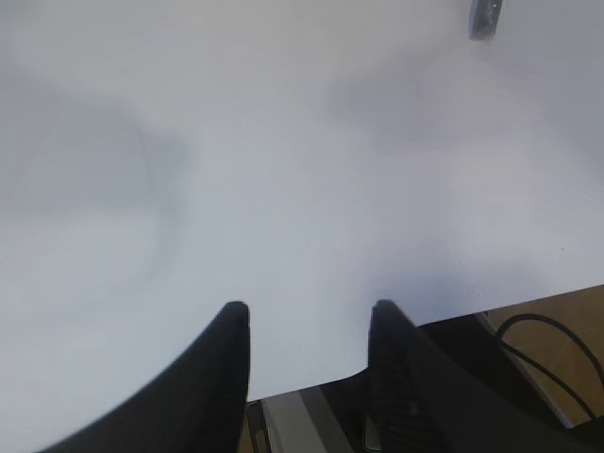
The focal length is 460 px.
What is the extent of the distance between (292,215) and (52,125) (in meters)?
0.139

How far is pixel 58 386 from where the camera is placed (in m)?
0.260

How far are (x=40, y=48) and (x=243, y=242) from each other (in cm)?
14.8

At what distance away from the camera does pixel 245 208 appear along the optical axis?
0.272 m

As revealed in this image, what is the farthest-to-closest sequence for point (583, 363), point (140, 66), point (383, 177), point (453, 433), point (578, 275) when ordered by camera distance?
point (583, 363)
point (578, 275)
point (383, 177)
point (140, 66)
point (453, 433)

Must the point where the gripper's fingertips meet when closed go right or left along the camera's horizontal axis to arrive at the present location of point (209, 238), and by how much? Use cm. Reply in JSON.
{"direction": "left", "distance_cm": 5.6}

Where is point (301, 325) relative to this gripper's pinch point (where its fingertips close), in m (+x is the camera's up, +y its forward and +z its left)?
(-0.038, 0.165, 0.003)

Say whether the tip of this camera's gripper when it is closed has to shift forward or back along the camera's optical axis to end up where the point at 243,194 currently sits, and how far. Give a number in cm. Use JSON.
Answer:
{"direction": "forward", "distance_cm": 15.1}

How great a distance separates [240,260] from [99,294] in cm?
7.9

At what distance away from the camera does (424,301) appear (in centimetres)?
30.0

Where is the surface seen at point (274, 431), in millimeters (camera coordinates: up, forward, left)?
(-385, 818, 49)

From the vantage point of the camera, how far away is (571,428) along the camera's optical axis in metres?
0.495

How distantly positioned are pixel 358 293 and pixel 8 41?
0.781 ft

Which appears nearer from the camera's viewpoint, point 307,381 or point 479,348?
point 307,381

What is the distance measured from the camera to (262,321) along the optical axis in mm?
280

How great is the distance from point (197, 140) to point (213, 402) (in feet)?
0.668

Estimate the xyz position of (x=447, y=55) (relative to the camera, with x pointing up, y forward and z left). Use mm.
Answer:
(96, 288, -90)

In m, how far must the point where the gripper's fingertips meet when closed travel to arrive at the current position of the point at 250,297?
0.161

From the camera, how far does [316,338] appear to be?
288mm

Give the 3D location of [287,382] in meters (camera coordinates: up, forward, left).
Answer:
(-0.105, 0.287, 0.009)

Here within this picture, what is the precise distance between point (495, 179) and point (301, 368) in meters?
0.173

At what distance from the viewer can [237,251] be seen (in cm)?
27.3

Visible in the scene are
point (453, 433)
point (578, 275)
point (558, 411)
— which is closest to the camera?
point (453, 433)

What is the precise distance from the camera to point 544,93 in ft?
0.995

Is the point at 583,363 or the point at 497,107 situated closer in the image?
the point at 497,107

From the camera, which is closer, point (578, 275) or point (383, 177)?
point (383, 177)

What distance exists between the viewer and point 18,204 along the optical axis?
0.816 feet
